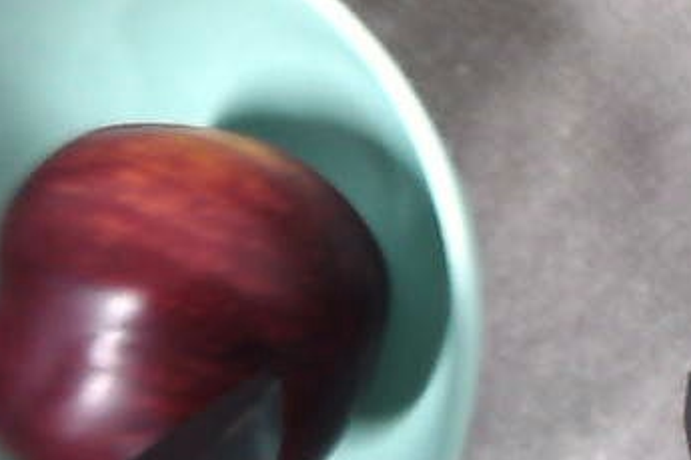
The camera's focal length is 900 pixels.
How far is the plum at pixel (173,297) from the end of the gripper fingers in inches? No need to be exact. 2
